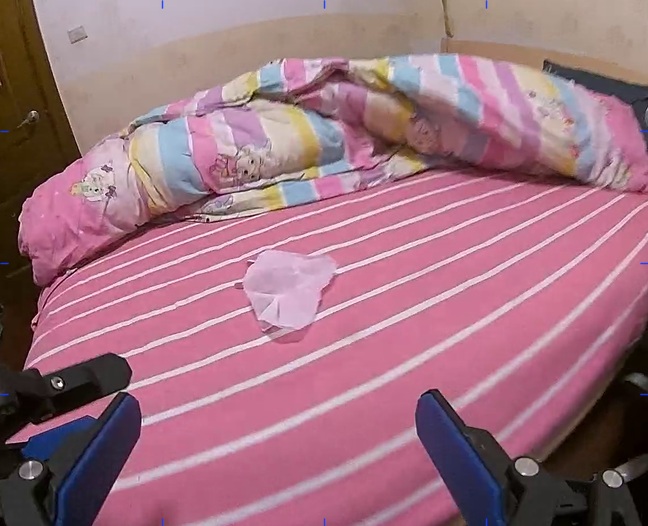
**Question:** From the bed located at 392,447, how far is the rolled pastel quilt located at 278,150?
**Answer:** 61.0cm

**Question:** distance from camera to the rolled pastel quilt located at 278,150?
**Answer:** 71.8cm

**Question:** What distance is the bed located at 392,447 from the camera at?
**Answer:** 29.8cm

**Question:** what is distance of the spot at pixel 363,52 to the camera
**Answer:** 187.0cm

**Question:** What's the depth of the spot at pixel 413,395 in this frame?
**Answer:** 33.0cm

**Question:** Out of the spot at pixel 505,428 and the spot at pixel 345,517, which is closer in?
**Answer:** the spot at pixel 345,517

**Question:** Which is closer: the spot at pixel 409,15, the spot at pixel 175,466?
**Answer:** the spot at pixel 175,466

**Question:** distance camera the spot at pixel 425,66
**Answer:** 84.4cm

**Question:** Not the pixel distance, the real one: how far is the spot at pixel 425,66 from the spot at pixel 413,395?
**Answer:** 87.5cm

